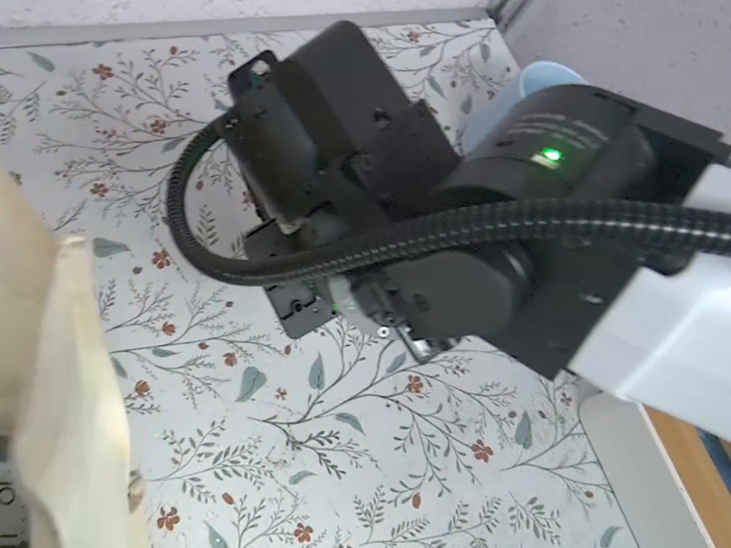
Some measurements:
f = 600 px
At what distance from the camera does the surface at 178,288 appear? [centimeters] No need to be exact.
48 cm
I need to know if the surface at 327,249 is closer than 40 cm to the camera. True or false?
true
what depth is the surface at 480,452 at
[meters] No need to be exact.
0.54 m
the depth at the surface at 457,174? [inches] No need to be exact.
9 in
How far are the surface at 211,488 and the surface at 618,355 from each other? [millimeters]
317 mm
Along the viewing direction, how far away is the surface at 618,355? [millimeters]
194 mm
